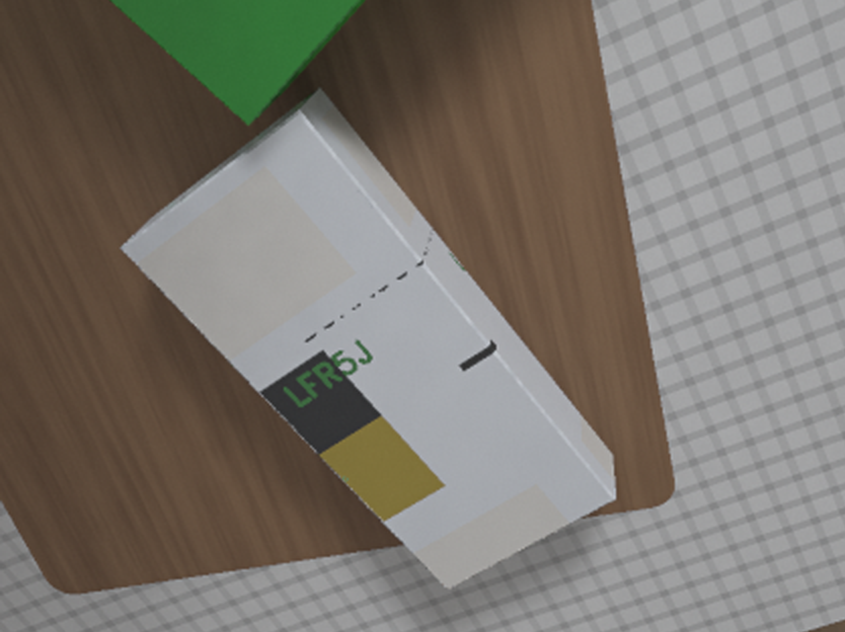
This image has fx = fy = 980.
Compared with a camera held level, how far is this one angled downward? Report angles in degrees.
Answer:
63 deg
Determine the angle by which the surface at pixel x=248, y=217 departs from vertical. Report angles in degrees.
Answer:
90 deg
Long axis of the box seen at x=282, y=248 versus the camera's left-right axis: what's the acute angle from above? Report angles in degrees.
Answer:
52 deg
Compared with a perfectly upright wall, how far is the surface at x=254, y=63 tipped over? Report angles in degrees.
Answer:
90 deg
